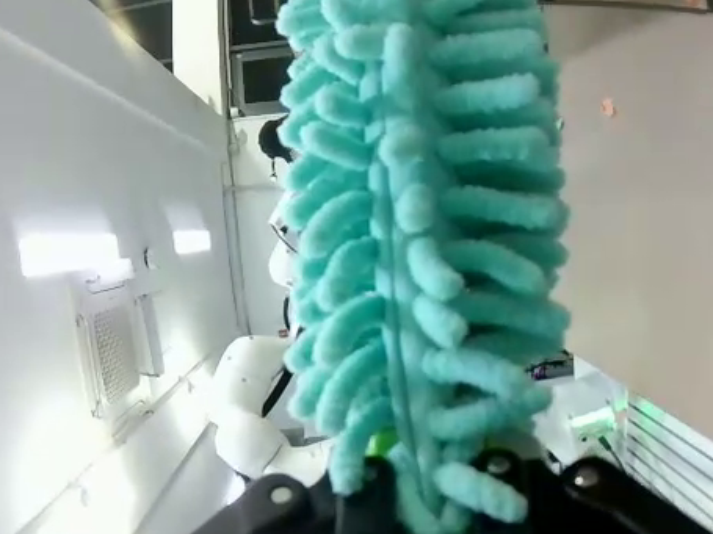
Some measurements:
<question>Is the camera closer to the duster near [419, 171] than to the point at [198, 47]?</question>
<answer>yep</answer>
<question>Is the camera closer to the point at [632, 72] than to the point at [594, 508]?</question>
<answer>nope</answer>
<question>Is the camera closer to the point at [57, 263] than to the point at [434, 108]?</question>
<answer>nope</answer>
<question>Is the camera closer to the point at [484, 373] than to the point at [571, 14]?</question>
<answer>yep</answer>
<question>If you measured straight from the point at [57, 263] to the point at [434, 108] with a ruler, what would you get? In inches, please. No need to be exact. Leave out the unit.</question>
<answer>111</answer>
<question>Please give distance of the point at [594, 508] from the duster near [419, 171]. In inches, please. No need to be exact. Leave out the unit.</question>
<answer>3</answer>
